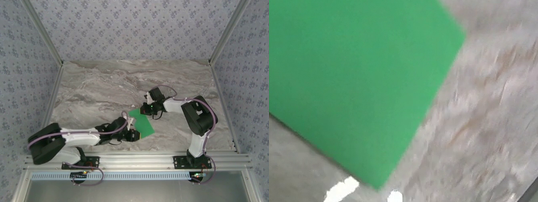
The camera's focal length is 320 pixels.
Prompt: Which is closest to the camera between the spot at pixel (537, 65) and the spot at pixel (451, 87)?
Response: the spot at pixel (451, 87)

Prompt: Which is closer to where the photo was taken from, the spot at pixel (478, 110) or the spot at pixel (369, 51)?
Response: the spot at pixel (369, 51)

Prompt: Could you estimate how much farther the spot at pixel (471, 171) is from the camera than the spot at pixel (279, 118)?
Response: 5.8cm

